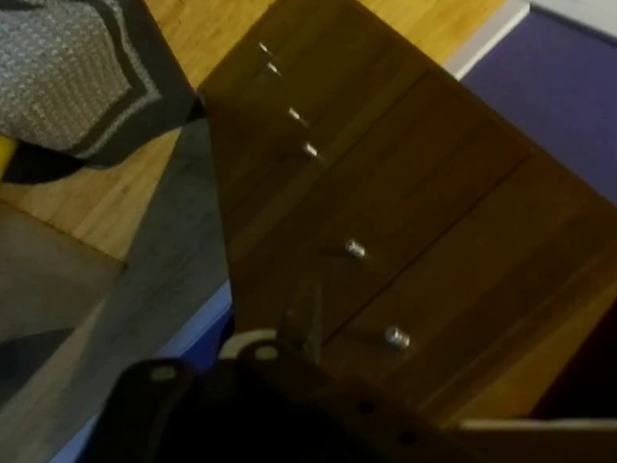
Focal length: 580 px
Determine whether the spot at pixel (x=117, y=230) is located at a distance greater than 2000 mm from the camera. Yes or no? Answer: no
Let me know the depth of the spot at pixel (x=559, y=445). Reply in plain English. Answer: Relative to the camera, the spot at pixel (x=559, y=445) sits at a depth of 87 mm.
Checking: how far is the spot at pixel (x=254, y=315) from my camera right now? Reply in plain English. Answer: From the lens, the spot at pixel (x=254, y=315) is about 640 mm away.
